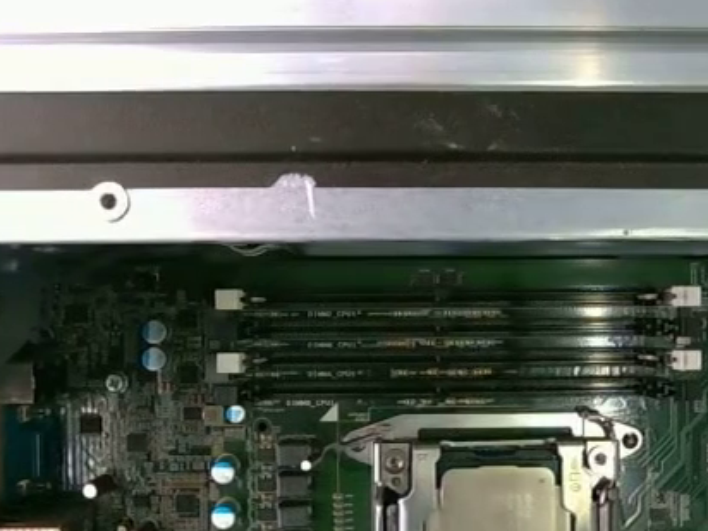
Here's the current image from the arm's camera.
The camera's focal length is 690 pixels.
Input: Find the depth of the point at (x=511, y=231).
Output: 8.5 cm.
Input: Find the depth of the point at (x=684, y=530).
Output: 23.0 cm.
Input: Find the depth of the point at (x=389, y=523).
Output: 22.4 cm.
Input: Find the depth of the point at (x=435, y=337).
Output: 23.1 cm.
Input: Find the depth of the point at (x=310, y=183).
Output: 8.5 cm.
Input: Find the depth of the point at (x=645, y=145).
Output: 8.5 cm.
